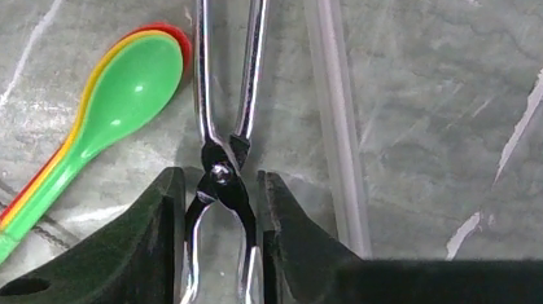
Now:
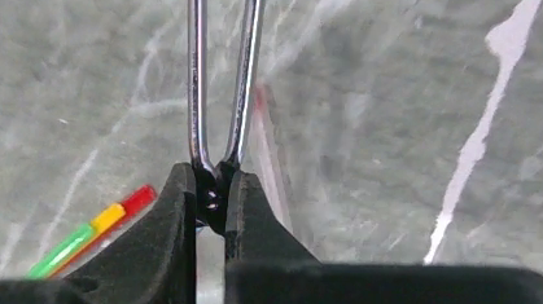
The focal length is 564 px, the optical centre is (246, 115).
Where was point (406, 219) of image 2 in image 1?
[499, 76]
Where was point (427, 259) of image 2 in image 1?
[519, 126]
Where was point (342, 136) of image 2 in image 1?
out of view
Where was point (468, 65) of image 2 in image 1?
out of view
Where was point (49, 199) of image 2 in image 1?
out of view
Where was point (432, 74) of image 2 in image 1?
out of view
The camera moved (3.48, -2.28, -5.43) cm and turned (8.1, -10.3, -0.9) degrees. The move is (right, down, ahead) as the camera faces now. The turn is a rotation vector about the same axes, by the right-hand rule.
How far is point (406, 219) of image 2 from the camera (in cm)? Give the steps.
Same point in image 1: (499, 76)
Lens distortion: small
With the camera's turn undone = (499, 76) rotated by (-8.1, 10.3, 0.9) degrees = (633, 161)
Disparity in x = 633 - 406 = 227 px
Pixels from centre = 633 - 246 = 387 px
Depth = (focal length * move right - pixels from centre * move ahead) / disparity = (564 * 3.48 - 387 * (-5.43)) / 227 = (1962.72 - (-2101.41)) / 227 = 4064.13 / 227 = 17.9 cm
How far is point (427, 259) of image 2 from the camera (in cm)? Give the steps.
Same point in image 1: (519, 126)
Lens distortion: small
With the camera's turn undone = (519, 126) rotated by (-8.1, 10.3, 0.9) degrees = (662, 218)
Disparity in x = 662 - 427 = 235 px
Pixels from centre = 662 - 246 = 416 px
Depth = (focal length * move right - pixels from centre * move ahead) / disparity = (564 * 3.48 - 416 * (-5.43)) / 235 = (1962.72 - (-2258.88)) / 235 = 4221.6 / 235 = 18.0 cm
